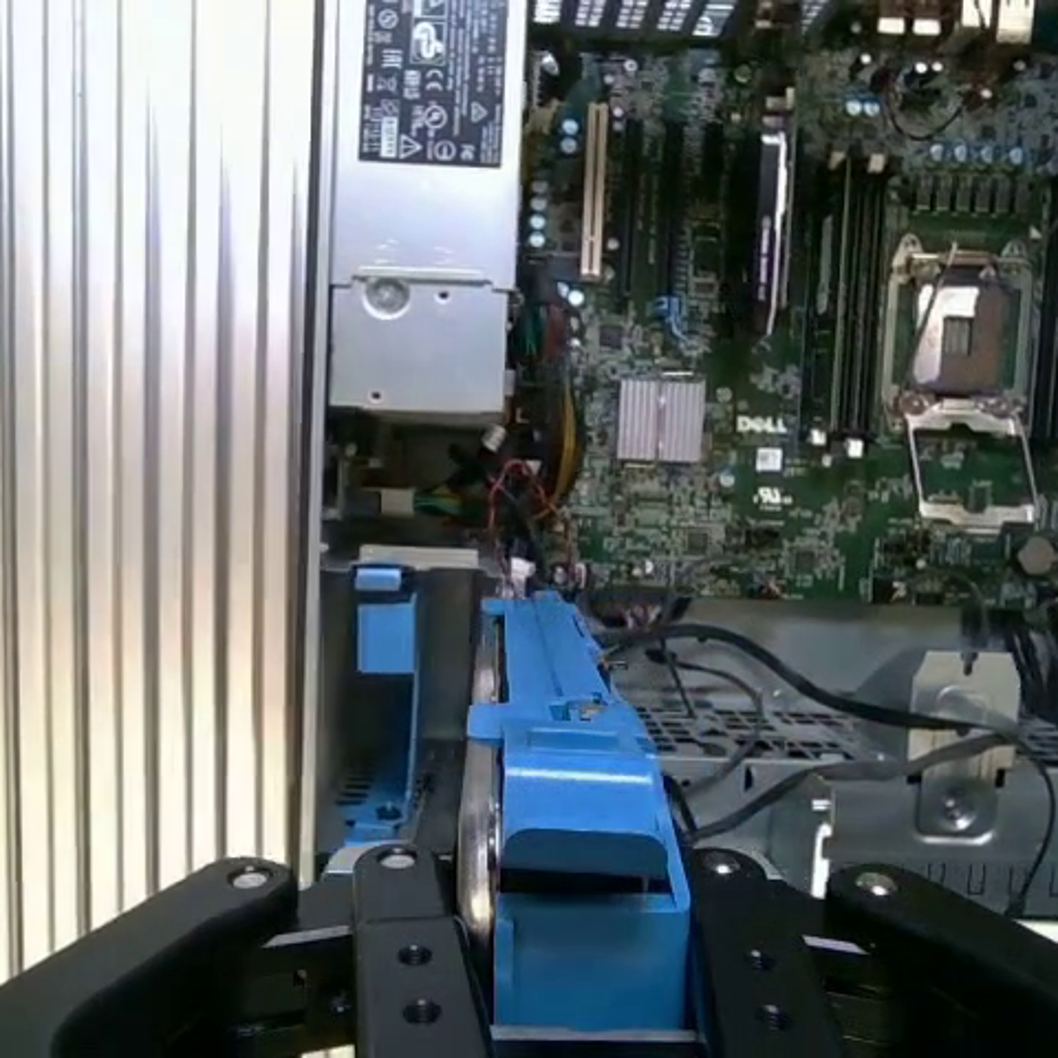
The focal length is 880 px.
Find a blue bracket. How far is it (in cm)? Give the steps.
Position in the image: (594, 891)
Endpoints: (503, 821), (668, 805)
Size in pixels = √((668 - 503)² + (821 - 805)²) = 166 px
Real size ≈ 2.1 cm
Depth = focal length · real size / size in pixels = 880 · 2.1 / 166 = 11.1 cm
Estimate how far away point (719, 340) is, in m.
0.458
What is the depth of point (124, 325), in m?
0.483
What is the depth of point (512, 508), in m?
0.392
